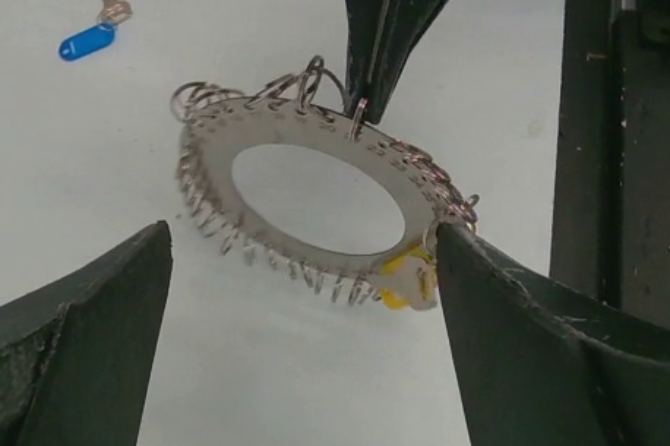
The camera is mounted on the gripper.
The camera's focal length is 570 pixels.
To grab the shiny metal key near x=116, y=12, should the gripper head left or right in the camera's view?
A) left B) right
A) left
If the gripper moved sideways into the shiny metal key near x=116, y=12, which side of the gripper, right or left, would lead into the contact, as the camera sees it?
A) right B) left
B) left
